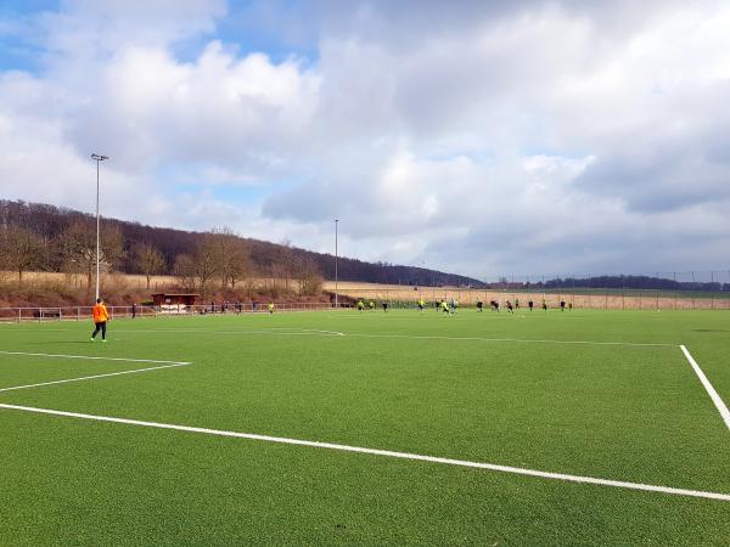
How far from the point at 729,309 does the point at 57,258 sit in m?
82.7

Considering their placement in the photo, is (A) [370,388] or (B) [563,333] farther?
(B) [563,333]

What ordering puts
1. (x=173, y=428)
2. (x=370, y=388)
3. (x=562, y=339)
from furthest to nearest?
(x=562, y=339)
(x=370, y=388)
(x=173, y=428)

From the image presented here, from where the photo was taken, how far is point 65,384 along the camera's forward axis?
10539 mm

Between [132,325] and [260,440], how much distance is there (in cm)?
3173

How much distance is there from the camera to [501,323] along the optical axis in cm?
3291

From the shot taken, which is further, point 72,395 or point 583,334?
point 583,334

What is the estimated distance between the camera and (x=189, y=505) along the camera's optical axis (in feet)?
14.5

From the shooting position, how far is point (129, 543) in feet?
12.3

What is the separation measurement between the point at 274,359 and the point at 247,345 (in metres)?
4.47

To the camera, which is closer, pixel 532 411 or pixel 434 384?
pixel 532 411

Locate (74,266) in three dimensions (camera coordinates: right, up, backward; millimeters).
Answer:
(-33387, 770, -64375)

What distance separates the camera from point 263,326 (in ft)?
105

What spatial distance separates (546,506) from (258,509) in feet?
7.31

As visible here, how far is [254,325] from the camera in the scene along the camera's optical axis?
111 feet

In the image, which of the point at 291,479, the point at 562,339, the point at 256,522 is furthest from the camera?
the point at 562,339

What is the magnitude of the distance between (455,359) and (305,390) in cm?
591

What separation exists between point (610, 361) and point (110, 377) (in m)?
11.5

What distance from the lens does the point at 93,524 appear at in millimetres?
4055

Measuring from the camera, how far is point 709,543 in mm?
3686

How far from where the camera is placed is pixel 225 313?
60.6 m

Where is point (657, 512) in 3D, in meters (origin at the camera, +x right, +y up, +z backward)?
(2.20, -1.80, -4.20)

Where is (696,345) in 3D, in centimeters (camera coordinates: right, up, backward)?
(1090, -238, -1839)
